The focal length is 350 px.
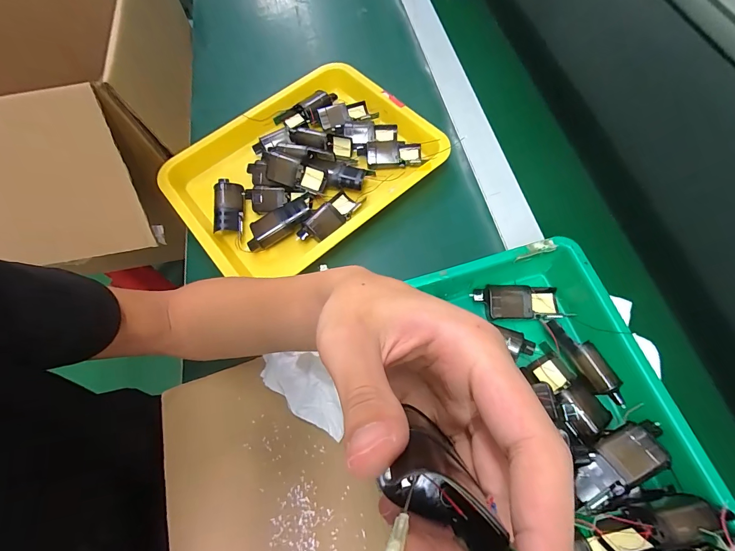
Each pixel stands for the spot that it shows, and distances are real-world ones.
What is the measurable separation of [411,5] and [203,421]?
28.20 inches

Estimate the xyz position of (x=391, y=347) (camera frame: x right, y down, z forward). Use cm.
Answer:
(1.0, 2.9, 14.0)

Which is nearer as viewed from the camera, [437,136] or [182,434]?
[182,434]

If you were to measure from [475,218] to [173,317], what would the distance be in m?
0.353

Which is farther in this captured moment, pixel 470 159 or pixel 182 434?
pixel 470 159

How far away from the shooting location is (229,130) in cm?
49.9

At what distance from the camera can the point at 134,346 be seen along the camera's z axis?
0.296m

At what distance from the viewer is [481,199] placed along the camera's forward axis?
17.58 inches

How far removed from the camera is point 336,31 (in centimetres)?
64.8

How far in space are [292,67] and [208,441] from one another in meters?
0.640

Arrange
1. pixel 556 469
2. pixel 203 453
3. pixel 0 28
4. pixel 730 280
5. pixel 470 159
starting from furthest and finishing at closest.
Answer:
pixel 730 280, pixel 0 28, pixel 470 159, pixel 203 453, pixel 556 469

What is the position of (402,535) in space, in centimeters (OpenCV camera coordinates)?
(1.0, 7.3, 9.7)

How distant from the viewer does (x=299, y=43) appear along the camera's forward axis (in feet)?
2.115

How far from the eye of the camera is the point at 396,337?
14.1 centimetres

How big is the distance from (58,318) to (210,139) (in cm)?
33.1

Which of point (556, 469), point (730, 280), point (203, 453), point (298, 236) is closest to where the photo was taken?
point (556, 469)

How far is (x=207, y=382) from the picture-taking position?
0.376 metres

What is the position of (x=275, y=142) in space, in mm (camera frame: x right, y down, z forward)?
(-131, -189, 491)

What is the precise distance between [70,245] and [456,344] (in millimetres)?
508

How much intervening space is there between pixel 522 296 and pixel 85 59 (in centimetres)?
92.3

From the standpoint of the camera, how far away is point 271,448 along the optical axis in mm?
345

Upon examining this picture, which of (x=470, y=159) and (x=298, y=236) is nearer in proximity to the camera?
(x=298, y=236)

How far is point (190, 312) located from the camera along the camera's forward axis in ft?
0.995
